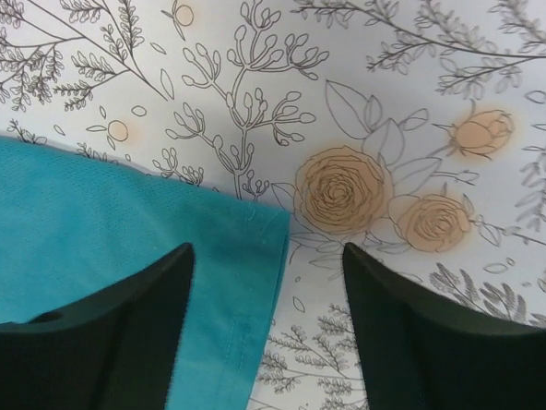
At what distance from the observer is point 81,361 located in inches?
2.45

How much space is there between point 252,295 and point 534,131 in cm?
13.5

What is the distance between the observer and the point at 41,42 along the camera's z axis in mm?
141

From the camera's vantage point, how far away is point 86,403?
0.220 feet

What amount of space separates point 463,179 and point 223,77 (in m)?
0.100

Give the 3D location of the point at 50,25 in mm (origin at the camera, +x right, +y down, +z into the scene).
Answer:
(-87, -70, 138)

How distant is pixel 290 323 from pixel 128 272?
86 millimetres

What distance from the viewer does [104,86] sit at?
0.145 m

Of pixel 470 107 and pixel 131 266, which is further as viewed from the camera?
pixel 131 266

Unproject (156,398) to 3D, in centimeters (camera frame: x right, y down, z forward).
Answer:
(-3.3, 5.5, 10.1)

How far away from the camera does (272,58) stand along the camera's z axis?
0.433 ft

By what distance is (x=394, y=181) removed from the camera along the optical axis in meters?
0.144

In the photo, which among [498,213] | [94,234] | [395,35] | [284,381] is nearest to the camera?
[395,35]

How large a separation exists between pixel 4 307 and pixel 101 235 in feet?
0.299

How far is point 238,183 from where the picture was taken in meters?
0.155

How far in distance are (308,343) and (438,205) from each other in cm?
9.4

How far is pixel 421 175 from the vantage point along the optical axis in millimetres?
142

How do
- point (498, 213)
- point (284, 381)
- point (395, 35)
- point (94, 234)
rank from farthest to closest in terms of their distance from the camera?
point (284, 381) → point (94, 234) → point (498, 213) → point (395, 35)

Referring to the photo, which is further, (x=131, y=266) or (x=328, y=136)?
(x=131, y=266)

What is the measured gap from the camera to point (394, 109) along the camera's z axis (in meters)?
0.133

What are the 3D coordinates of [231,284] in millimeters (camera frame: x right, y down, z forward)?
(-20, 39, 177)

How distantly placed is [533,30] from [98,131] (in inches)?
6.54

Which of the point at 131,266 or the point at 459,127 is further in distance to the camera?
the point at 131,266
